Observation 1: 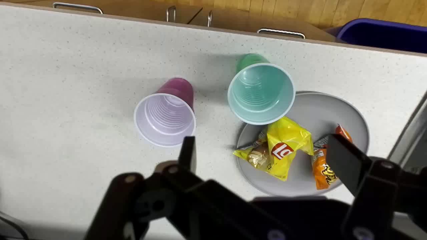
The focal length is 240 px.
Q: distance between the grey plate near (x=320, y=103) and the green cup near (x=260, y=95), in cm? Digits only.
13.4
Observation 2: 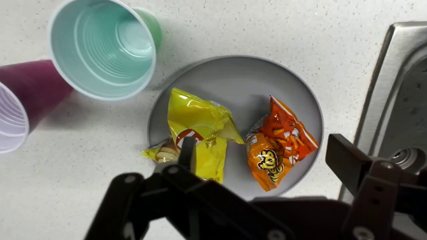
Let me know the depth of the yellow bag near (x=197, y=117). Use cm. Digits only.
29.4
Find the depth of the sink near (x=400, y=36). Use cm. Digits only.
31.8
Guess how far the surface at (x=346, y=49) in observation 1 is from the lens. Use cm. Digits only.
41.5
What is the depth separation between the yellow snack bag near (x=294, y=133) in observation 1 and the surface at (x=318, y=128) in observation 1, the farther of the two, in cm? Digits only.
6.7
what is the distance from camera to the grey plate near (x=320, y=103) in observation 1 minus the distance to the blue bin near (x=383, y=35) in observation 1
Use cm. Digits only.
-33.8
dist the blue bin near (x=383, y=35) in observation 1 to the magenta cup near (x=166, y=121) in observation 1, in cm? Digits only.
78.7
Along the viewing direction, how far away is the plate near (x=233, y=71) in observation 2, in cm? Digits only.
33.7
